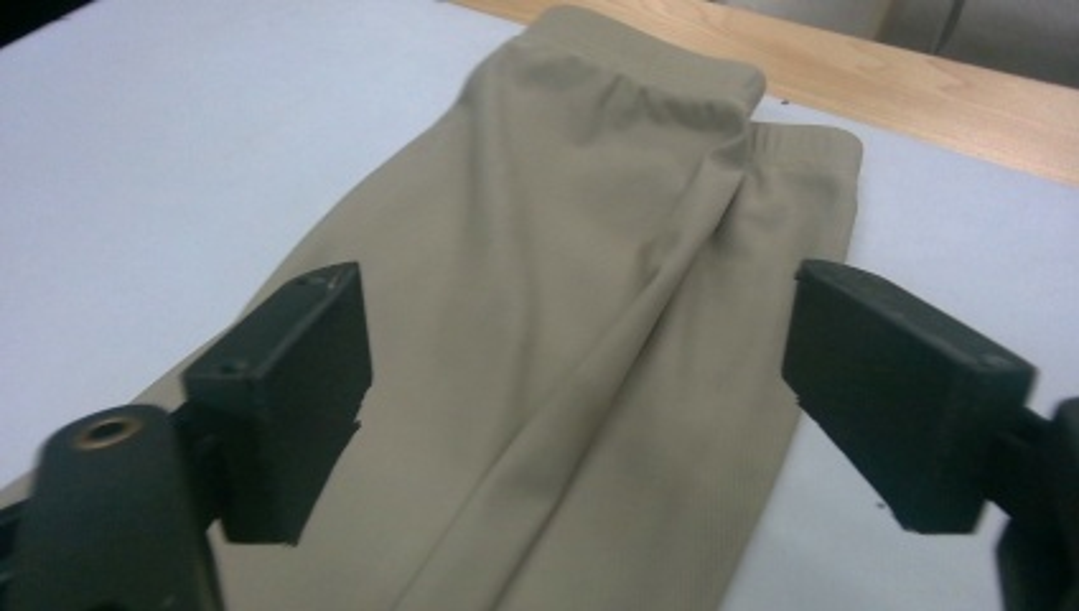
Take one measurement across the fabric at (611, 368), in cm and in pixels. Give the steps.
True span ≈ 18.4 cm
Edge pixels: (278, 272), (794, 421)
Span in pixels = √((794 - 278)² + (421 - 272)²) = 537 px
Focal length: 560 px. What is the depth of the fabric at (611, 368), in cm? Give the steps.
Depth = focal length · true span / span in pixels = 560 · 18.4 / 537 = 19.2 cm
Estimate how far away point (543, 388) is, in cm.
17.2
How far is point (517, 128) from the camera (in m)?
0.234
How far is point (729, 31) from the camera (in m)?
0.315
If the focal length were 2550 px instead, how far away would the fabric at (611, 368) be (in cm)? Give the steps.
Depth = focal length · true span / span in pixels = 2550 · 18.4 / 537 = 87.4 cm
